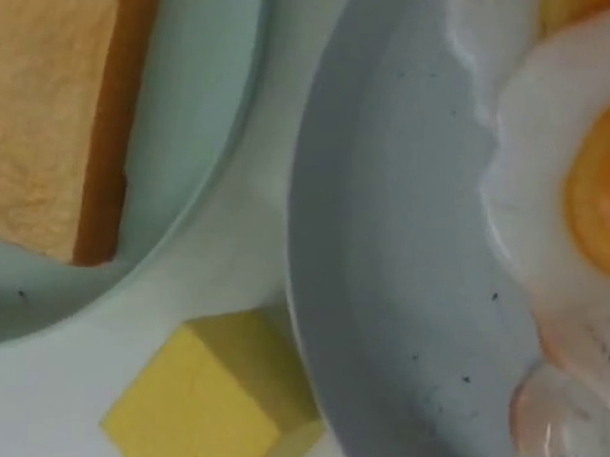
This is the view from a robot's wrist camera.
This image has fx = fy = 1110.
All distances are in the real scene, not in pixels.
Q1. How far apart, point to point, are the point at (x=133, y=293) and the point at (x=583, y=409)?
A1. 4.8 in

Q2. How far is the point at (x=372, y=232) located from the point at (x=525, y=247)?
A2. 1.6 in

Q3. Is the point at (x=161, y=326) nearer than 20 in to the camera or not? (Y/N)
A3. Y

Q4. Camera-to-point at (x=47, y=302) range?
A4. 11.6 in

